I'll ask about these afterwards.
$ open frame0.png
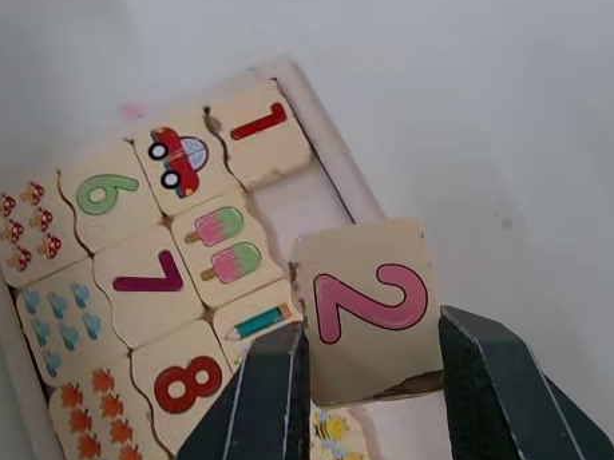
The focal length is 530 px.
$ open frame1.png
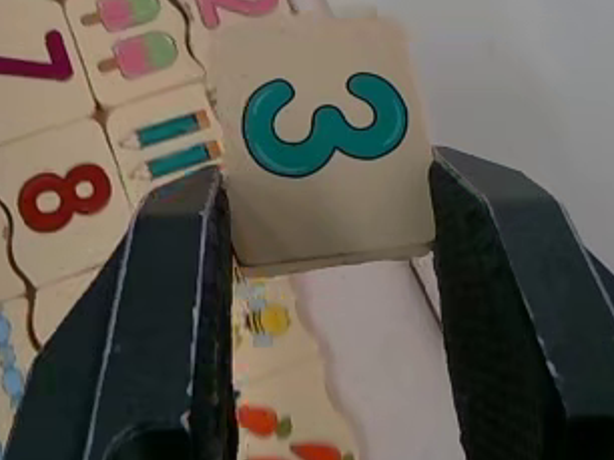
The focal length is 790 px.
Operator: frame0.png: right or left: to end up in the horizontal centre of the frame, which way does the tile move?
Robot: Right
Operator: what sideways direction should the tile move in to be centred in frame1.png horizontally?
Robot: Right
